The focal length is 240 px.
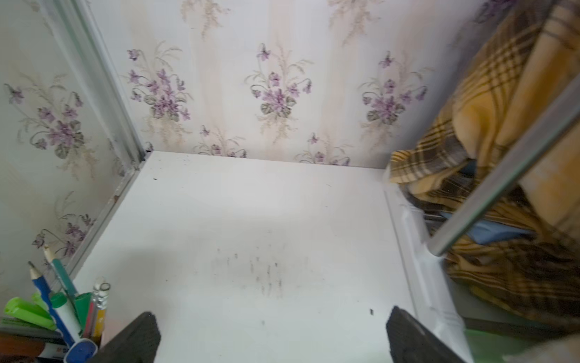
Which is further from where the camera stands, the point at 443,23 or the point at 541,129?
the point at 443,23

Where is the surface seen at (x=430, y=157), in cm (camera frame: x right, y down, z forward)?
(20.5, -3.2, 36.3)

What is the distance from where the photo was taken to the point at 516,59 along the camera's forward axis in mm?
273

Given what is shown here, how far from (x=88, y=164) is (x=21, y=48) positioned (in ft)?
0.58

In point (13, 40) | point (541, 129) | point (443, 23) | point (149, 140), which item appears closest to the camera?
point (541, 129)

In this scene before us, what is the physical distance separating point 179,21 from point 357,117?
0.35 m

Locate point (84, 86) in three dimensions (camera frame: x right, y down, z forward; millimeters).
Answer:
(-355, -152, 387)

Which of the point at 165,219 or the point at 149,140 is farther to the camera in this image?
the point at 149,140

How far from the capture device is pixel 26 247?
0.31 meters

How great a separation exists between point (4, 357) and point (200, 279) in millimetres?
190

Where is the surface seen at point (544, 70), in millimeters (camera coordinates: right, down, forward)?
(250, -102, 255)

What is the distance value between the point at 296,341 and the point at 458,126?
332mm

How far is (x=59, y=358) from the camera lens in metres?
0.19

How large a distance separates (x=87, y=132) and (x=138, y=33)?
18.8 cm

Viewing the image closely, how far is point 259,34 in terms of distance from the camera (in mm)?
389

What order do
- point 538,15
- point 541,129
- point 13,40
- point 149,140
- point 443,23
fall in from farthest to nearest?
point 149,140 > point 443,23 > point 13,40 > point 538,15 > point 541,129

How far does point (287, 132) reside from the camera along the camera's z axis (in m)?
0.50

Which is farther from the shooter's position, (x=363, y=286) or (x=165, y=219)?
(x=165, y=219)

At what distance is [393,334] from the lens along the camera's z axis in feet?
0.30

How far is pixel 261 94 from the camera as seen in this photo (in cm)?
45.1

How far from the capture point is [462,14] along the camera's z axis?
384 millimetres

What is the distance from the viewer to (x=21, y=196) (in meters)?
0.30

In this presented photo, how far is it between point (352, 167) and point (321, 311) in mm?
293
